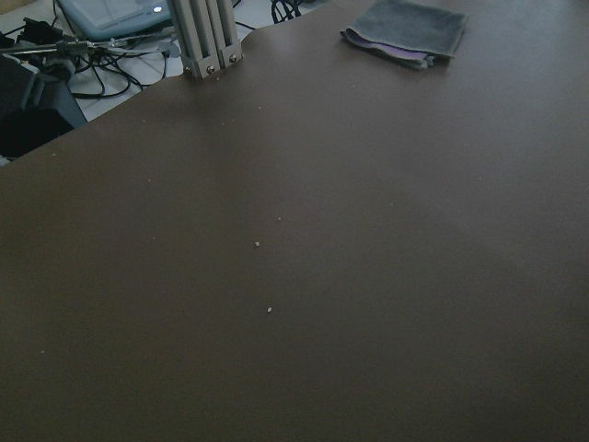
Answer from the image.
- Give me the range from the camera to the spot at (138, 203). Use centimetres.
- Approx. 32.4 centimetres
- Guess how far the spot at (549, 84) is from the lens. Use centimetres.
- Approx. 36.6 centimetres
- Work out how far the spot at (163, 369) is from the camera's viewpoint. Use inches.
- Approx. 10.5 inches
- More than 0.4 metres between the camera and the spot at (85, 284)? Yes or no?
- No
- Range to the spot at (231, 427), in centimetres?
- Approx. 24.9 centimetres
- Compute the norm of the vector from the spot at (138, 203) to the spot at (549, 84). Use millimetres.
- Approx. 356 millimetres
